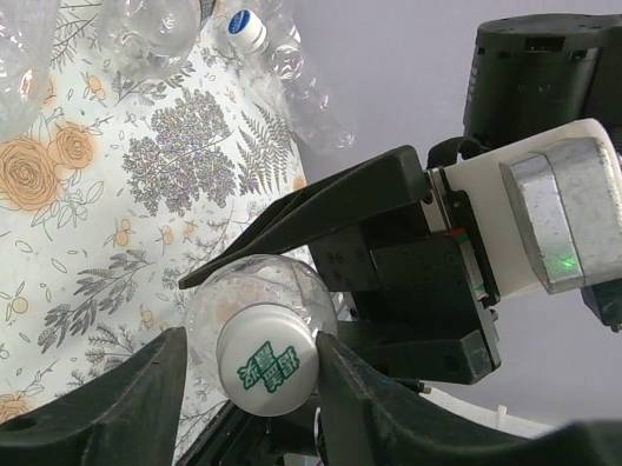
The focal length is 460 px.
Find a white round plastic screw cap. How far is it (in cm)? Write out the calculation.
Location: (268, 358)
Edge pixels: (268, 304), (268, 415)
Apparent size = 415 - 304 = 111 px
Real size ~ 3.2 cm
Distance = focal length * real size / apparent size = 460 * 3.2 / 111 = 13.3 cm
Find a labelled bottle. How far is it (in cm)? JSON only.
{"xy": [257, 314], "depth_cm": 13.1}
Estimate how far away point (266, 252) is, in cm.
20.9
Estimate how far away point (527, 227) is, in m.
0.136
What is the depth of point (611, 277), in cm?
13.1
